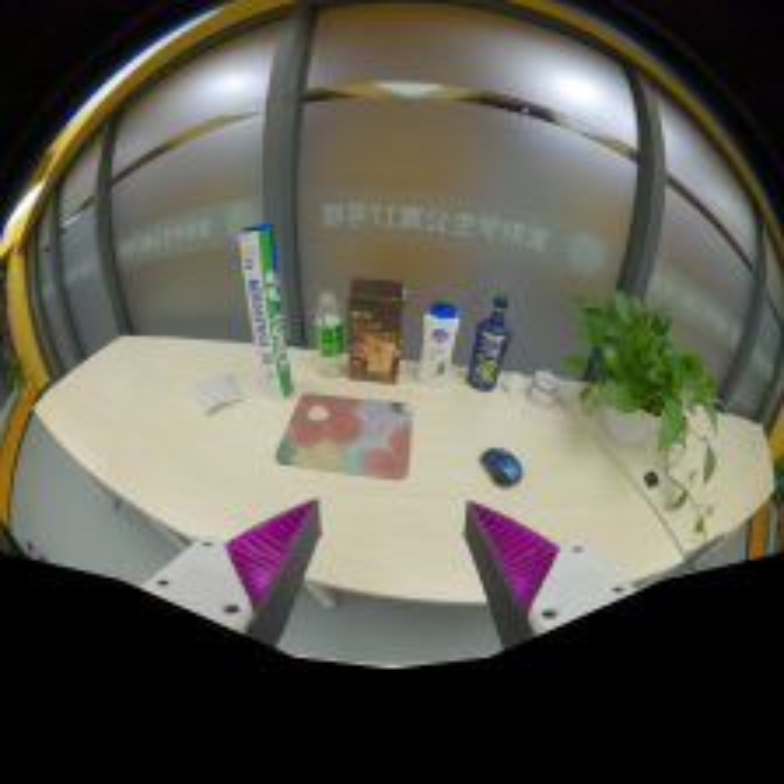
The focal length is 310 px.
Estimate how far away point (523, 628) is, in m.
0.061
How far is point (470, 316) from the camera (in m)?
0.839
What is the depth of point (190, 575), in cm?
6.9
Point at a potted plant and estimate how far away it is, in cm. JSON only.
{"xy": [645, 365], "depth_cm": 47.9}
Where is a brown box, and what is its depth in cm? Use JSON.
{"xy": [376, 327], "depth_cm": 65.4}
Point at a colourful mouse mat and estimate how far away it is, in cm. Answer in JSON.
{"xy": [344, 432], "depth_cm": 61.4}
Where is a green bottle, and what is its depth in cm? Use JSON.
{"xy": [330, 334], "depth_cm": 67.9}
